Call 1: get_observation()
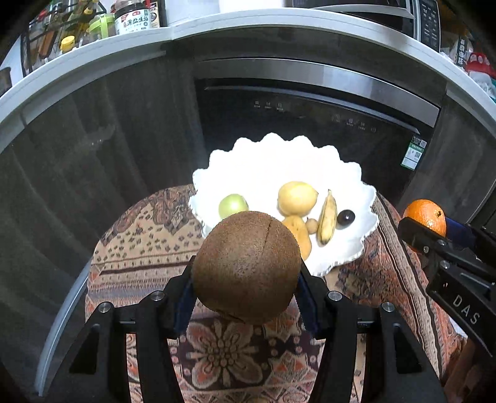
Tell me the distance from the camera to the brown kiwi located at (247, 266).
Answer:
roughly 7.9cm
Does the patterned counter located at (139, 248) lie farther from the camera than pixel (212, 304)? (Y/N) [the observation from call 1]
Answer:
Y
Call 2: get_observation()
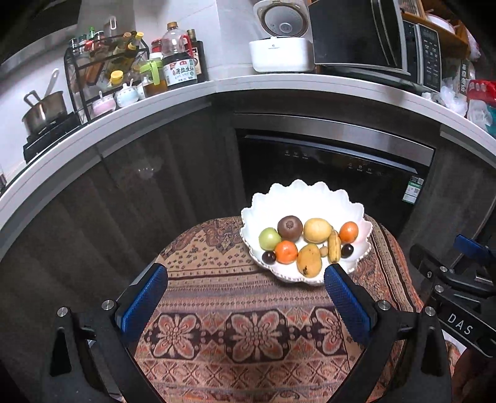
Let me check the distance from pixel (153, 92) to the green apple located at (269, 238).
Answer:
roughly 55.2cm
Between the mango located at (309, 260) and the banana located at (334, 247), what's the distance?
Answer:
roughly 6.5cm
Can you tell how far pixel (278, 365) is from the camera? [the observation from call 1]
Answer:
roughly 16.9cm
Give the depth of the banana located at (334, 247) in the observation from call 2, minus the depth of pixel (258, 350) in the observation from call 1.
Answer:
17.0cm
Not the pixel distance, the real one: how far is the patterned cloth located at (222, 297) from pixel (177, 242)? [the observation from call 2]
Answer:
roughly 19.7cm
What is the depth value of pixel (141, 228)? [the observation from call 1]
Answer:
roughly 31.0cm
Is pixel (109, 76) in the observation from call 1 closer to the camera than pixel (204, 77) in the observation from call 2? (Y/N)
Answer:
Y
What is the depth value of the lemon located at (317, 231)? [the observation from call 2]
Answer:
roughly 37.6cm
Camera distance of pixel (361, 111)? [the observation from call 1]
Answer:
roughly 30.6cm
